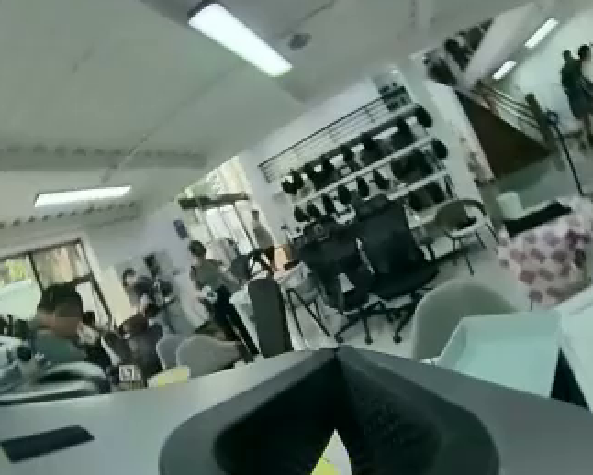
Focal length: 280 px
what is distance of the point near (x=525, y=351) to the camera
0.3m

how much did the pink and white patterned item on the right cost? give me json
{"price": null, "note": "can't tell the price from a photo"}

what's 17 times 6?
17 times 6 is 102.

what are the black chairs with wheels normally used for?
they're normally used for sitting at a desk and rolling around while working.

Roughly how far is the point near (x=525, y=351) from point (x=133, y=329) in the actual scene?
3.0m

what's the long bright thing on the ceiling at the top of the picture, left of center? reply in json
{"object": "ceiling light"}

